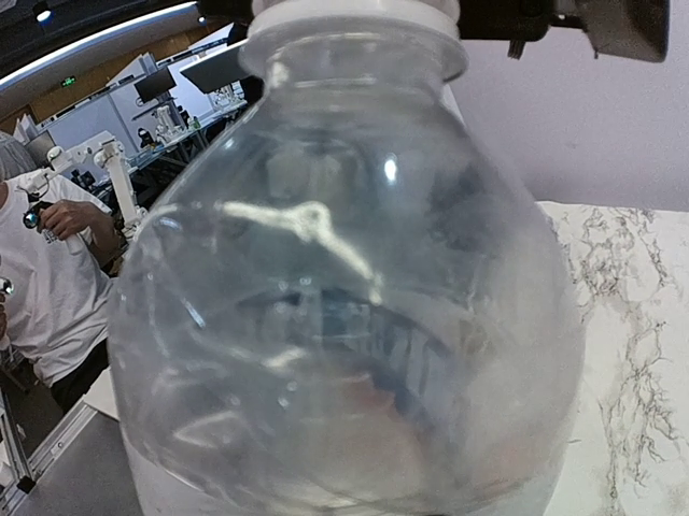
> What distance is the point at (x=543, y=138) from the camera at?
55.0 cm
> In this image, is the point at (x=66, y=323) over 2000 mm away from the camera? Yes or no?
no
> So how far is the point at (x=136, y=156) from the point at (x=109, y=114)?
46.7 cm
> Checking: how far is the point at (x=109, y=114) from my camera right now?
268.0 cm
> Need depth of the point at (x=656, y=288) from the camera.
34.3 cm
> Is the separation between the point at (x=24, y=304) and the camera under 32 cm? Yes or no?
no
